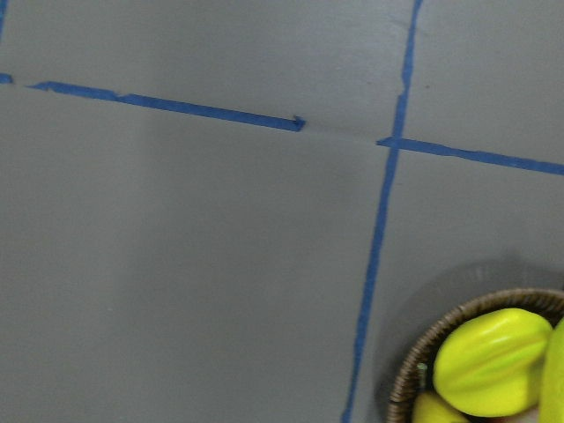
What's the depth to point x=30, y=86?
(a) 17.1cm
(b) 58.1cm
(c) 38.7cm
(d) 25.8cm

(c) 38.7cm

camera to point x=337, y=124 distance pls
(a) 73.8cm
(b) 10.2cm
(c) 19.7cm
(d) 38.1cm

(d) 38.1cm

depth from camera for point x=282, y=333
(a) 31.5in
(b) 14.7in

(b) 14.7in

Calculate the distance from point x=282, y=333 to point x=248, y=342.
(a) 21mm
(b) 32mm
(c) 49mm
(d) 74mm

(b) 32mm

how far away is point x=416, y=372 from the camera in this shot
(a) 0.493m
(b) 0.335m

(b) 0.335m

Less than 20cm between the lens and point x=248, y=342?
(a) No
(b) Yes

(a) No

